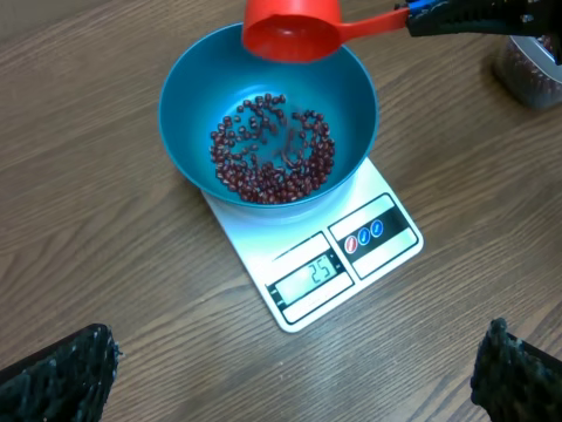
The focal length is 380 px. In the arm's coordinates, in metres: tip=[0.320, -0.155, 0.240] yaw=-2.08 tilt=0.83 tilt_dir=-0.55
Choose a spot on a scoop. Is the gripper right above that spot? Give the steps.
Scoop: at (295, 31)
Where the gripper would land: (287, 357)
Error right in the image ≈ 0.001 m
Error up in the image ≈ 0.192 m
Image right, in the arm's axes = (cos(yaw), sin(yaw)) = (cos(-2.08), sin(-2.08)) = (-0.487, -0.873)
Image up, in the arm's axes = (-sin(yaw), cos(yaw)) = (0.873, -0.487)
Move = error right × image right + error up × image up = 0.001 × (-0.487, -0.873) + 0.192 × (0.873, -0.487) = (0.167, -0.094) m
Target = tip + move = (0.320, -0.155) + (0.167, -0.094) = (0.487, -0.249) m
Length of the move = √(0.167² + (-0.094)²) = 0.192 m
Lined up (within 0.02 m)? 0.192 ≥ 0.02, so no
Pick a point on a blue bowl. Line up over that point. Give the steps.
Blue bowl: at (220, 75)
Where the gripper would land: (287, 357)
Error right in the image ≈ -0.063 m
Error up in the image ≈ 0.233 m
Image right, in the arm's axes = (cos(yaw), sin(yaw)) = (cos(-2.08), sin(-2.08)) = (-0.487, -0.873)
Image up, in the arm's axes = (-sin(yaw), cos(yaw)) = (0.873, -0.487)
Move = error right × image right + error up × image up = -0.063 × (-0.487, -0.873) + 0.233 × (0.873, -0.487) = (0.234, -0.058) m
Target = tip + move = (0.320, -0.155) + (0.234, -0.058) = (0.554, -0.213) m
Length of the move = √(0.234² + (-0.058)²) = 0.241 m
Lined up before moving (within 0.02 m)? 0.241 ≥ 0.02, so no
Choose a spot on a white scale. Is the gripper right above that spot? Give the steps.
White scale: at (319, 246)
Where the gripper would land: (287, 357)
Error right in the image ≈ 0.027 m
Error up in the image ≈ 0.092 m
Image right, in the arm's axes = (cos(yaw), sin(yaw)) = (cos(-2.08), sin(-2.08)) = (-0.487, -0.873)
Image up, in the arm's axes = (-sin(yaw), cos(yaw)) = (0.873, -0.487)
Move = error right × image right + error up × image up = 0.027 × (-0.487, -0.873) + 0.092 × (0.873, -0.487) = (0.067, -0.068) m
Target = tip + move = (0.320, -0.155) + (0.067, -0.068) = (0.387, -0.223) m
Length of the move = √(0.067² + (-0.068)²) = 0.095 m
Lined up (within 0.02 m)? 0.095 ≥ 0.02, so no
